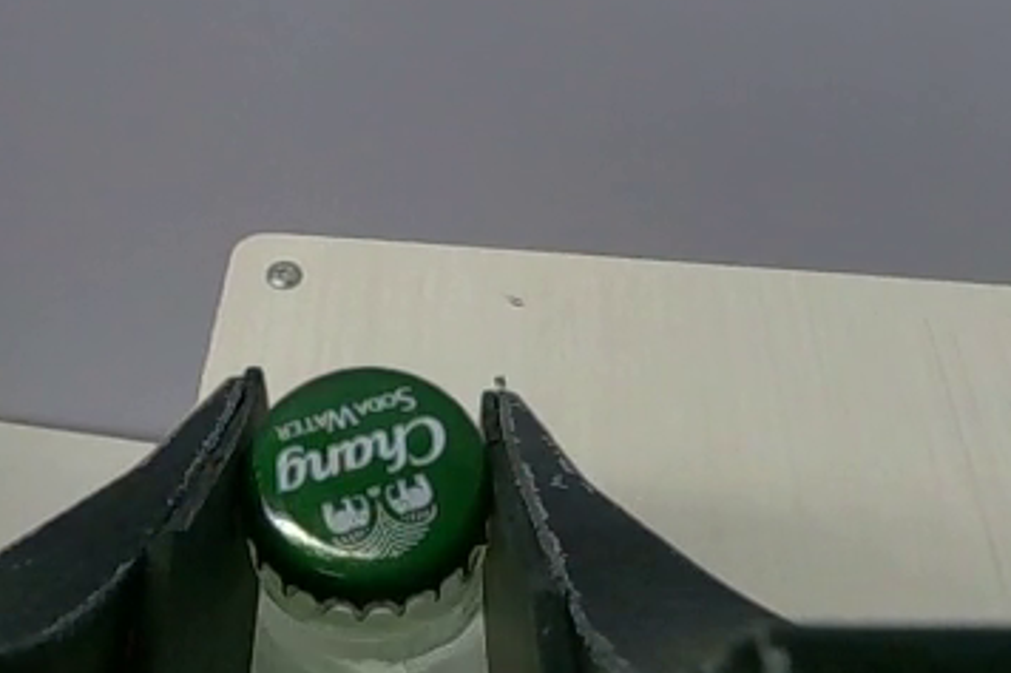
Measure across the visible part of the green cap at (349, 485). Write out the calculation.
Actual size ≈ 2.2 cm
Opposite edges: (257, 485), (484, 485)
Size in pixels = 484 - 257 = 227 px
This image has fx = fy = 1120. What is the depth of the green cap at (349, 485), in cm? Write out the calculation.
Depth = focal length × actual size / size in pixels = 1120 × 2.2 / 227 = 10.9 cm
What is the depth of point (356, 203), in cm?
54.5
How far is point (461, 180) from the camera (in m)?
0.525
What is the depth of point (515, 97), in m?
0.485
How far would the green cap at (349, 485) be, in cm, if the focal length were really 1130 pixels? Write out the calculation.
Depth = focal length × actual size / size in pixels = 1130 × 2.2 / 227 = 11.0 cm
